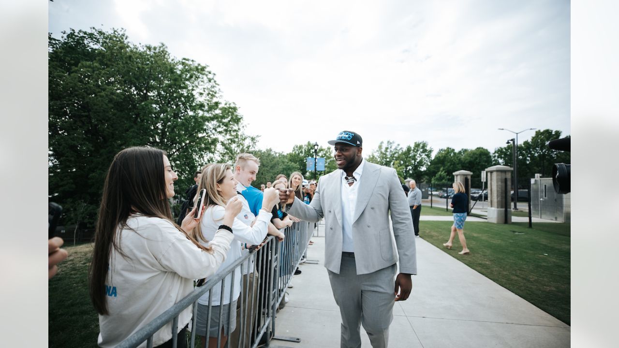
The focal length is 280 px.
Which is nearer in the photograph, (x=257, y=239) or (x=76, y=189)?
(x=257, y=239)

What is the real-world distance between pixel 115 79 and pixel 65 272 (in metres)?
15.1

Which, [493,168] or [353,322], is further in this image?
[493,168]

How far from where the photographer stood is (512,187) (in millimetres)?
27938

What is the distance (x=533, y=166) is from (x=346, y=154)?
69648mm

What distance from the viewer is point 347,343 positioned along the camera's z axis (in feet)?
8.64

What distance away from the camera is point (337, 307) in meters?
4.49

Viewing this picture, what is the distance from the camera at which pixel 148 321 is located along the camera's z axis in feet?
4.74

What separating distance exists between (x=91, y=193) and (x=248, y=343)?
62.9ft

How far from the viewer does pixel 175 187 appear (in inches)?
769

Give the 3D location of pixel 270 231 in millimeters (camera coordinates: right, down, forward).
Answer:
(-468, 680, 3287)

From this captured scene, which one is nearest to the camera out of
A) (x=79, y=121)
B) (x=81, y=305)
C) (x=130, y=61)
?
(x=81, y=305)

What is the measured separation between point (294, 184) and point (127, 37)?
21.7m

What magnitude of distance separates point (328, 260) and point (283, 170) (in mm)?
38766

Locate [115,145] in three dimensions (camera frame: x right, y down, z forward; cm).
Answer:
(-1233, -180, 1759)

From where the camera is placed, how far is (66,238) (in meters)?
20.0

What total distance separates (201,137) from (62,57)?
8962 mm

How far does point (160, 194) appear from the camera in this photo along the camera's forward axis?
1593mm

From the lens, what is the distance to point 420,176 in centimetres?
6238

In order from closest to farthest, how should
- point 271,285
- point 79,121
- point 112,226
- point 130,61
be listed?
point 112,226
point 271,285
point 79,121
point 130,61

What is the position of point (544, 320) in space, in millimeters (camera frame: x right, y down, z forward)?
(3410, 2132, 4023)

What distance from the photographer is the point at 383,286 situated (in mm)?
2514

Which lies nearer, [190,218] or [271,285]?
[190,218]
